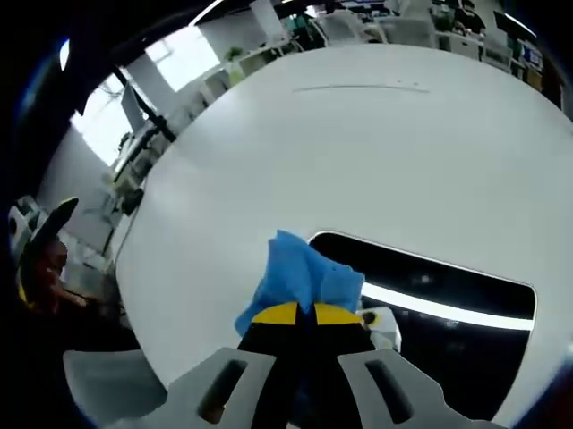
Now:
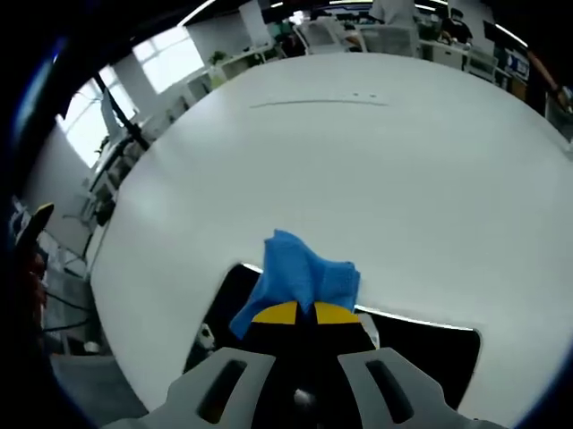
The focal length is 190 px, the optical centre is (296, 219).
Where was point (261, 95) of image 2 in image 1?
[298, 81]
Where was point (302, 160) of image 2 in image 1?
[364, 136]
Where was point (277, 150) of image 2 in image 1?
[335, 127]
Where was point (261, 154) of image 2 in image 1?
[319, 130]
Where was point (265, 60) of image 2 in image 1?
[283, 54]
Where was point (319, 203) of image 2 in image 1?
[392, 173]
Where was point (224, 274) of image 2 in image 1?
hidden
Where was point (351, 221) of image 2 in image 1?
[424, 189]
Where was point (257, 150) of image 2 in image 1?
[313, 127]
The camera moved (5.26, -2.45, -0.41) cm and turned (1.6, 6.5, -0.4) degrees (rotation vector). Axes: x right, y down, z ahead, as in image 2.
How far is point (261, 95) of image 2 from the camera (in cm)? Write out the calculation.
Match in image 1: (298, 81)
Lens distortion: too large to triangulate
Estimated depth ≈ 40.9 cm
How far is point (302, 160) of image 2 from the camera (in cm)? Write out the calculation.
Match in image 1: (364, 136)
Lens distortion: too large to triangulate
Estimated depth ≈ 21.9 cm
